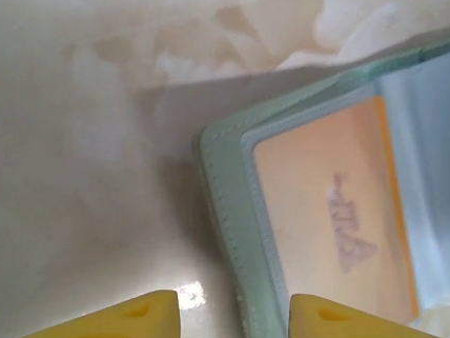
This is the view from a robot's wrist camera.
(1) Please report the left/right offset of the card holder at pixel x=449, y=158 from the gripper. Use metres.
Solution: right: 0.083 metres
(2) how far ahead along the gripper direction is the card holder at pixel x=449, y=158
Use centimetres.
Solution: 7.4 centimetres
